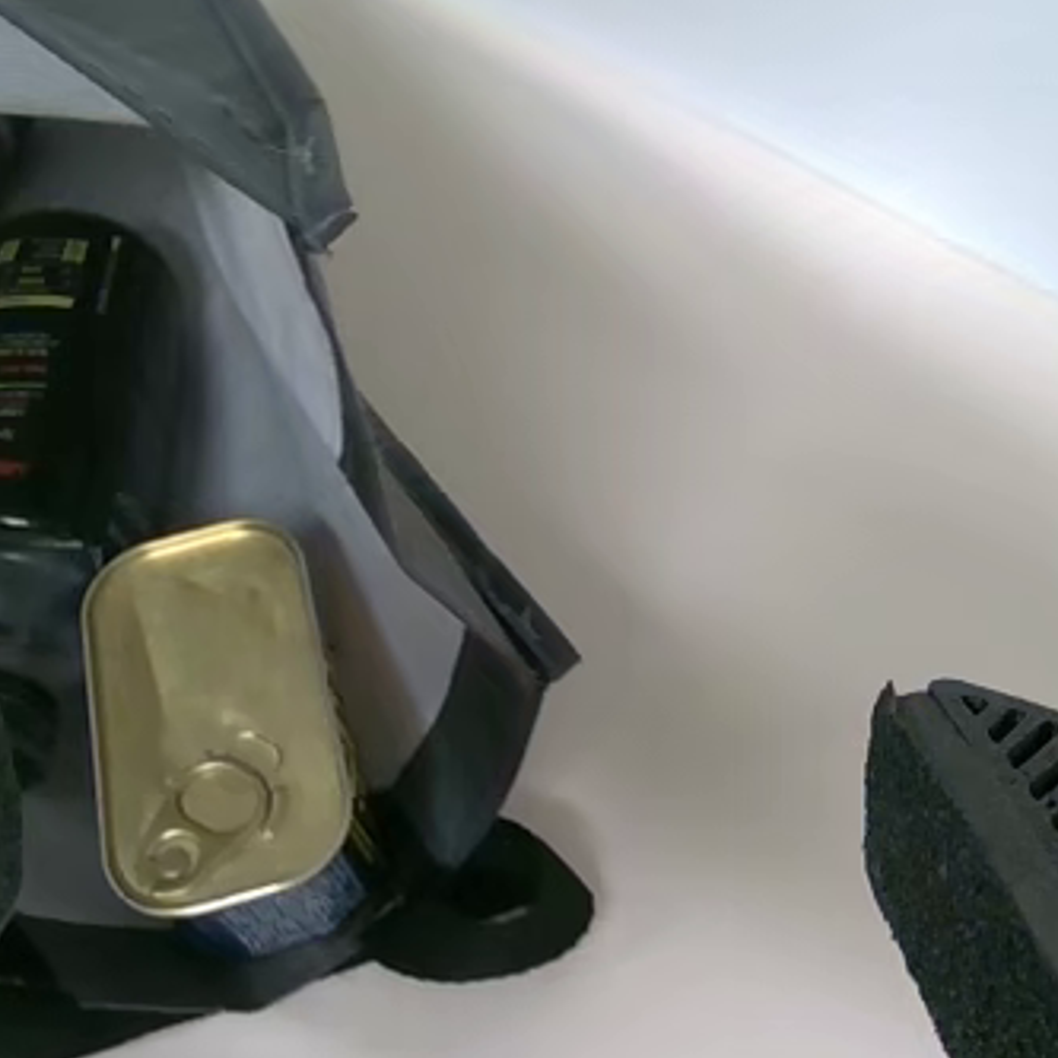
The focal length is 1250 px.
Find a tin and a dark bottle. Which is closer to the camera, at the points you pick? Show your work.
Tin: pixel (223, 779), depth ≈ 28.1 cm
Dark bottle: pixel (27, 468), depth ≈ 31.1 cm
Depths: 28.1 < 31.1
Closer to the camera: tin
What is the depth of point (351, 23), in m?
0.48
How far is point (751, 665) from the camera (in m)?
0.34
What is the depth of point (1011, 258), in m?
0.39
